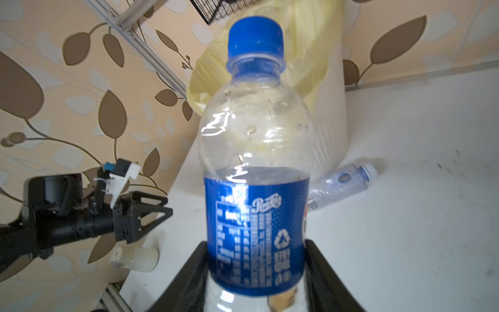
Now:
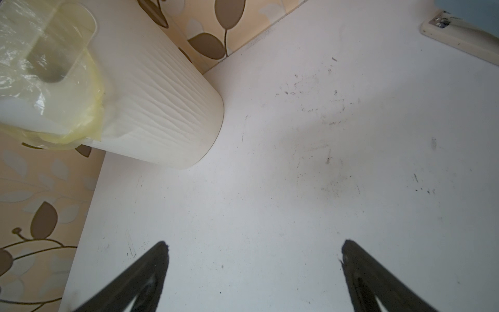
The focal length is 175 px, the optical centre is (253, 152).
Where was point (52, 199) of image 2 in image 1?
[158, 149]
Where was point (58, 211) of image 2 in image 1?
[159, 160]
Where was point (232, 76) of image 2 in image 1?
[362, 113]
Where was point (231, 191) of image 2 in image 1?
[342, 235]
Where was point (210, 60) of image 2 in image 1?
hidden
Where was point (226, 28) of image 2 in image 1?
[373, 62]
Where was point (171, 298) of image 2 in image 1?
hidden
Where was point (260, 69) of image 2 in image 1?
[403, 121]
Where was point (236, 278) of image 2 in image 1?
out of view
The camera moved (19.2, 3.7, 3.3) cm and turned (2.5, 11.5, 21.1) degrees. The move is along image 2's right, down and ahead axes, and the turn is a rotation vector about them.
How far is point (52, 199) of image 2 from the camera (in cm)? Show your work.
Match in image 1: (158, 149)
Lens distortion: small
Corrected for the turn = (158, 149) rotated by (-2.5, -11.5, -21.1) degrees = (114, 203)
Shift in x = 114 - 52 = 62 px
Pixels from centre = 114 - 253 = -139 px
Depth = (focal length * move right - pixels from centre * move ahead) / shift = (175 * 19.2 - (-139) * 3.3) / 62 = (3360 - (-458.7)) / 62 = 3818.7 / 62 = 61.6 cm
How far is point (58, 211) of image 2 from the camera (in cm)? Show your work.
Match in image 1: (159, 160)
Lens distortion: small
Corrected for the turn = (159, 160) rotated by (-2.5, -11.5, -21.1) degrees = (120, 215)
Shift in x = 120 - 58 = 62 px
Pixels from centre = 120 - 253 = -133 px
Depth = (focal length * move right - pixels from centre * move ahead) / shift = (175 * 19.2 - (-133) * 3.3) / 62 = (3360 - (-438.9)) / 62 = 3798.9 / 62 = 61.3 cm
